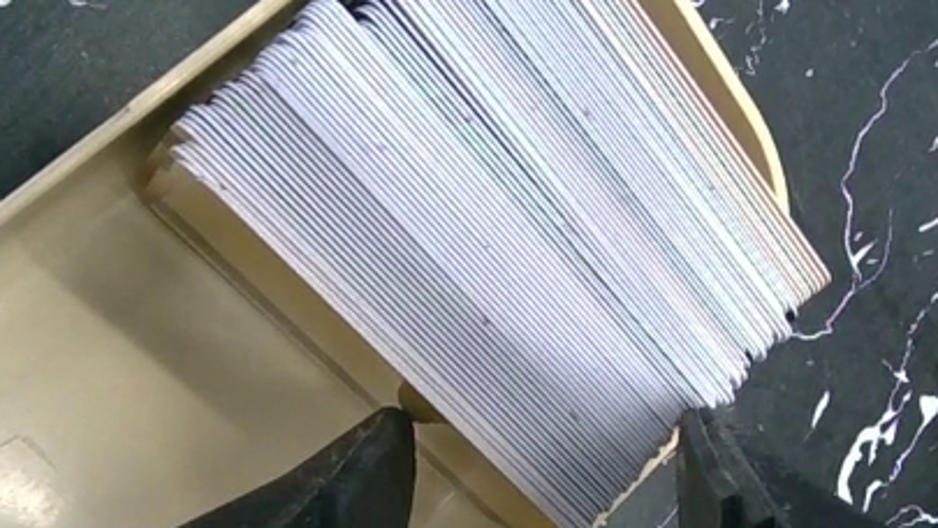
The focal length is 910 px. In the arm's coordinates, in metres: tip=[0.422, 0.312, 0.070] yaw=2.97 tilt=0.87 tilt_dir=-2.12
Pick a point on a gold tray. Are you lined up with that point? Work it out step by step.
Gold tray: pixel (70, 385)
Going straight down, the gripper lands at: (544, 421)
Offset right in the picture: about -0.071 m
Offset up in the picture: about 0.004 m
Picture right, in the arm's axes = (cos(yaw), sin(yaw)) = (cos(2.97), sin(2.97)) = (-0.985, 0.171)
Picture up, in the arm's axes = (-sin(yaw), cos(yaw)) = (-0.171, -0.985)
Move = offset right * picture right + offset up * picture up = -0.071 * (-0.985, 0.171) + 0.004 * (-0.171, -0.985) = (0.069, -0.016) m
New position = tip + move = (0.422, 0.312) + (0.069, -0.016) = (0.491, 0.296) m
Length of the move = sqrt(0.069^2 + (-0.016)^2) = 0.071 m
Lined up (within 0.02 m)? 0.071 >= 0.02, so no
